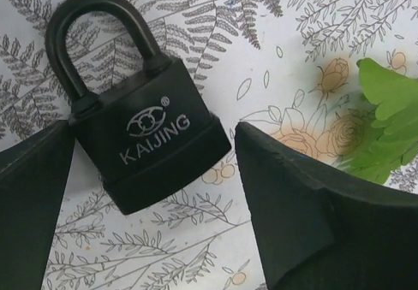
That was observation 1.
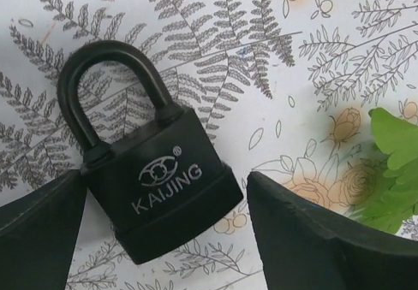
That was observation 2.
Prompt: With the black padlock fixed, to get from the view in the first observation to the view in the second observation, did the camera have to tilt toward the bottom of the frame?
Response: No

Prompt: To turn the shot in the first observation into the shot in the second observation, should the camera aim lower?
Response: No

